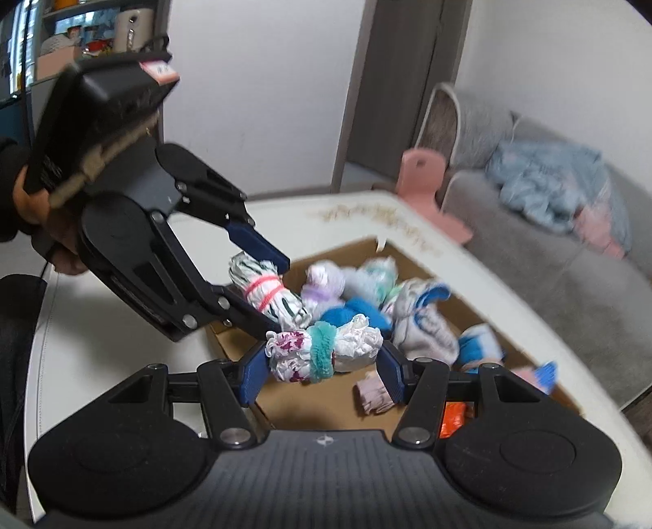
Comparing the point at x=382, y=113 with the point at x=534, y=159, the object at greater depth is the point at x=382, y=113.
The picture puts the point at x=277, y=121 at a depth of 47.3 in.
From the viewpoint of this photo, the point at x=232, y=40 is 34.0 in away.
The point at x=437, y=216 sits 45.0 in from the camera.
The point at x=408, y=111 has a depth from the camera of 71.2 in.
The depth at the point at x=478, y=228 is 41.6 in.
The real-world distance between the point at x=232, y=40 and the point at x=277, y=121 is approximately 17.2 in.
